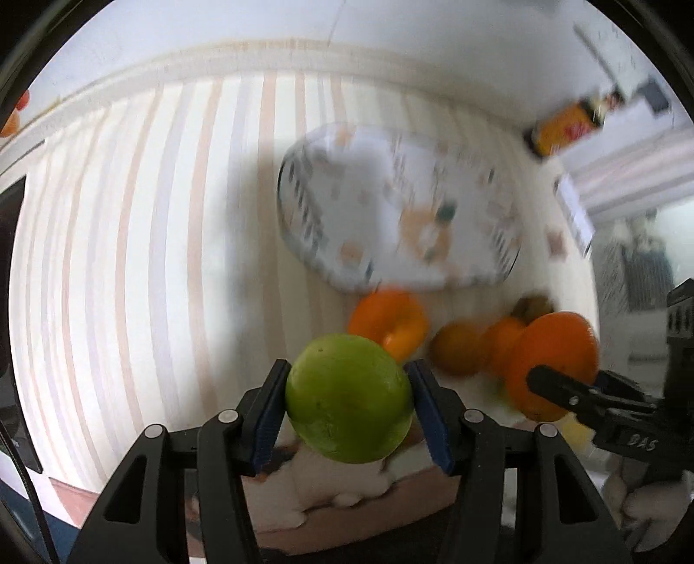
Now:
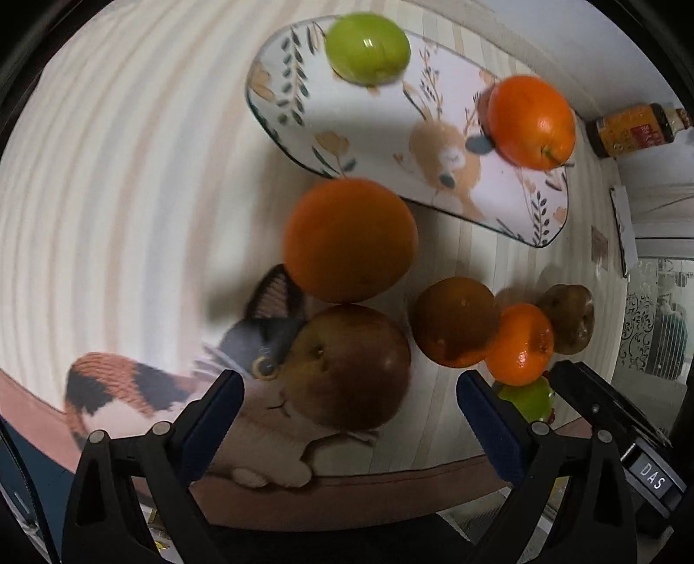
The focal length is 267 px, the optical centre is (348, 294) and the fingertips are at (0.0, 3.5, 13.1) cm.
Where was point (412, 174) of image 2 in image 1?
[408, 260]
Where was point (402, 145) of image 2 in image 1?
[395, 238]
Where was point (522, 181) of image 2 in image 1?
[481, 230]
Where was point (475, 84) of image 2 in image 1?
[433, 158]
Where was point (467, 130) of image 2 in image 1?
[435, 205]
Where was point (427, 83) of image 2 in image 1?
[399, 174]
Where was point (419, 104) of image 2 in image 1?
[397, 202]
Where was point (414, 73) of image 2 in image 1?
[387, 172]
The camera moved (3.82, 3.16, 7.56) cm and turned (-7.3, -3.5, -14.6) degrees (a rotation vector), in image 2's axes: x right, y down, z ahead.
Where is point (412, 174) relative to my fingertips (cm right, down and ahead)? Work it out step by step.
In image 1: (408, 260)
Lens distortion: too large to triangulate
Depth by eye: about 15.6 cm
Right of the camera: about 4.1 cm
Down from the camera: about -7.7 cm
From the fingertips = (right, down, depth) - fingertips = (4.1, -7.7, 15.6) - (0.0, 3.5, 13.1) = (4.1, -11.2, 2.5) cm
Between the fingers? no
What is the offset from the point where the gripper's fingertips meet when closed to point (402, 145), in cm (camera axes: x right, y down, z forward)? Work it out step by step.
In image 1: (395, 238)
Lens distortion: too large to triangulate
Depth by eye: about 15.4 cm
Right of the camera: about 3.5 cm
Down from the camera: about -9.9 cm
From the fingertips = (right, down, depth) - fingertips = (3.5, -9.9, 15.4) - (0.0, 3.5, 13.1) = (3.5, -13.4, 2.3) cm
Between the fingers? no
